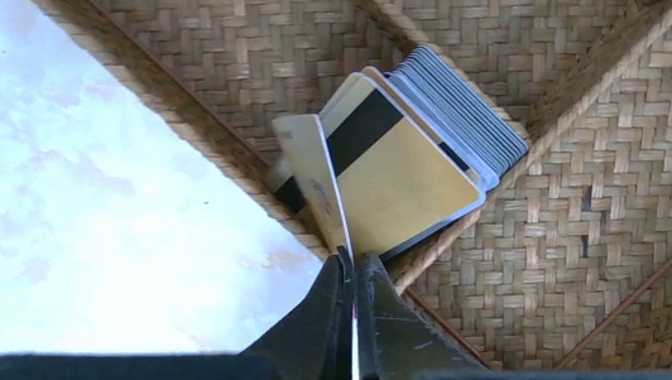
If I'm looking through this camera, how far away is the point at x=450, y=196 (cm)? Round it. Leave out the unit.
18
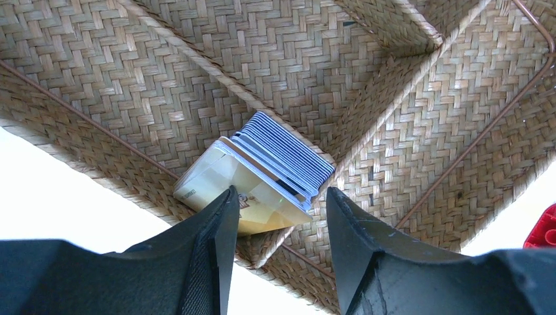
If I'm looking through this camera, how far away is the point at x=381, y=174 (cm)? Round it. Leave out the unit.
23
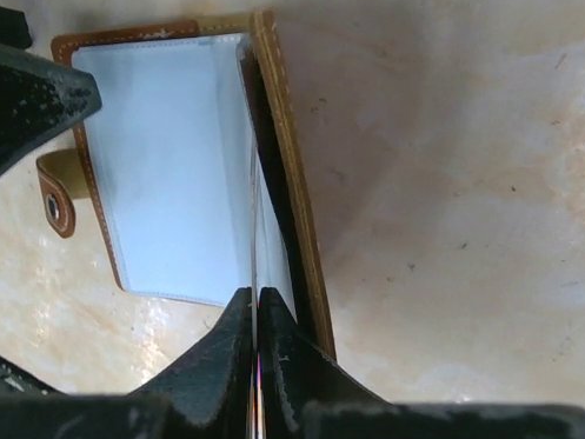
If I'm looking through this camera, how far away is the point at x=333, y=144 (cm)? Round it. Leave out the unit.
16
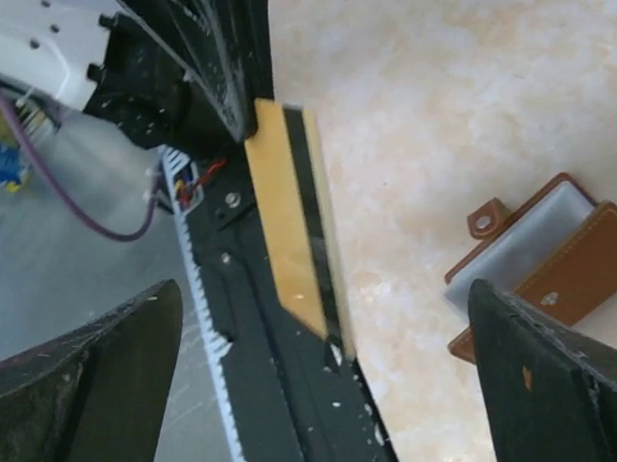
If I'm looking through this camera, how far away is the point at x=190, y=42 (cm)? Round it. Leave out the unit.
19
